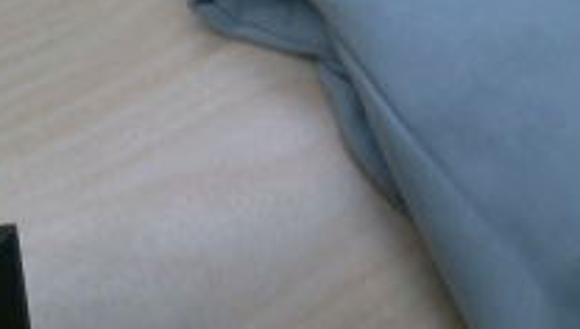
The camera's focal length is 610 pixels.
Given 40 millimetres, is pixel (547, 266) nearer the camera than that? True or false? False.
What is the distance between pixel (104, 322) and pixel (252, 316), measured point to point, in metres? Roughly 0.029 metres.
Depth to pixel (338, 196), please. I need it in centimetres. Roughly 12.3 centimetres.
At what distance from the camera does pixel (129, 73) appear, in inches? Roughly 5.5 inches.
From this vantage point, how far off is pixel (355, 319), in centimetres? Roughly 11.1 centimetres.
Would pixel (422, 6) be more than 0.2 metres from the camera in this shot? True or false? False.
